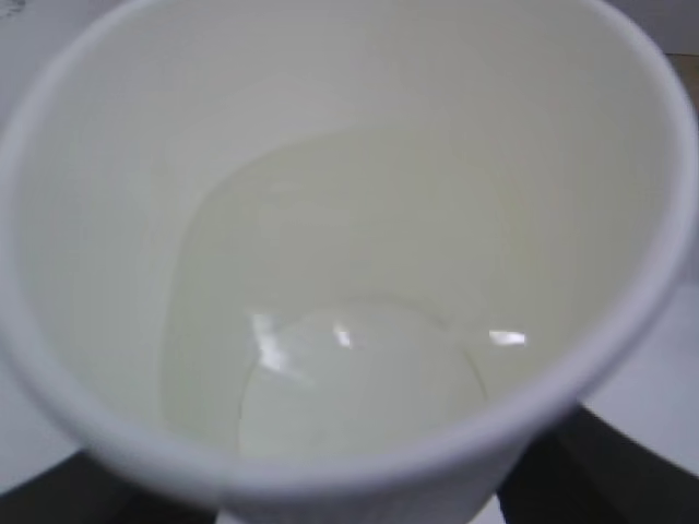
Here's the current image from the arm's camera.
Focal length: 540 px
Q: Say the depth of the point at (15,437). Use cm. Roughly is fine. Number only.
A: 27
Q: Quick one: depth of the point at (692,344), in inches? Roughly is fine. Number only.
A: 11
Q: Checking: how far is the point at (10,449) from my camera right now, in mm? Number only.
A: 267
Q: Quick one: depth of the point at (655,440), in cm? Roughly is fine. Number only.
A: 24
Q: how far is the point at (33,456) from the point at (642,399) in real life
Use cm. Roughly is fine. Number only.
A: 30
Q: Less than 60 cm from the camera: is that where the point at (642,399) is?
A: yes
